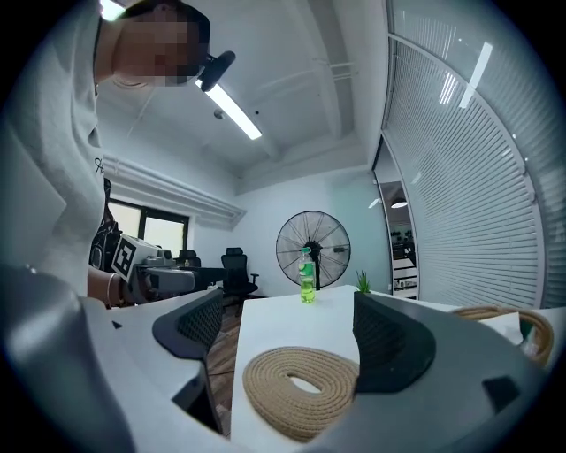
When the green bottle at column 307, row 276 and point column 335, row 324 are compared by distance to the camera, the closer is point column 335, row 324.
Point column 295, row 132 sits 8.2 ft from the camera.
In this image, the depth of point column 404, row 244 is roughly 4.3 ft.
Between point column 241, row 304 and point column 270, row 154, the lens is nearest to point column 241, row 304.
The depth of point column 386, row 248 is 6.0 ft.
